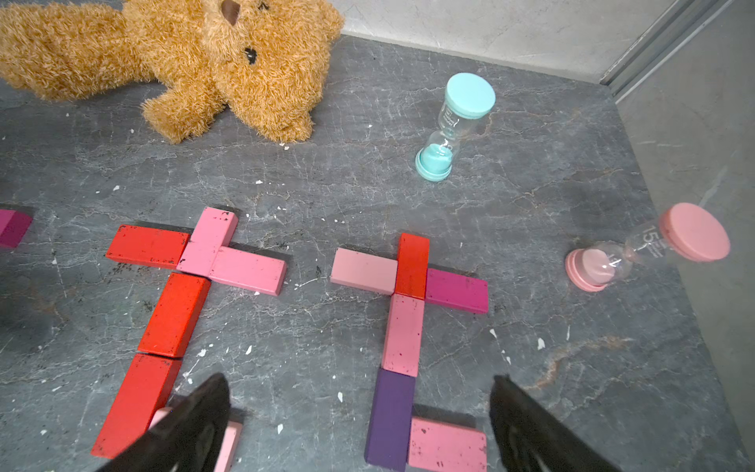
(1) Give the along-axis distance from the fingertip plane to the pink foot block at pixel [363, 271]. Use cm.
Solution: 14.5 cm
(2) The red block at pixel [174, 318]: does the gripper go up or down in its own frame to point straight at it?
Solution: Down
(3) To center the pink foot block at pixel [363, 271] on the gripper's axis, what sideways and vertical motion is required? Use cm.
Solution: Left 0.2 cm; down 4.9 cm
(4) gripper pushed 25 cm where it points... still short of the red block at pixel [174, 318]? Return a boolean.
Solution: False
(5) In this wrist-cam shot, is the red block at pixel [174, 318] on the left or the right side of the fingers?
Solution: Left
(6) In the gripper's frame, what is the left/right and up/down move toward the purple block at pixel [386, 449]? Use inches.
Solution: Right 0.6 in; down 5.2 in
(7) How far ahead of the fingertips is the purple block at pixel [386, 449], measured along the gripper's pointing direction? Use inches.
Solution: 1.9 in
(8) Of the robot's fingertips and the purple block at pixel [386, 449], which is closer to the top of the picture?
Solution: The robot's fingertips
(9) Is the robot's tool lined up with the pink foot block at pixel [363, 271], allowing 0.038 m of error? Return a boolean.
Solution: False
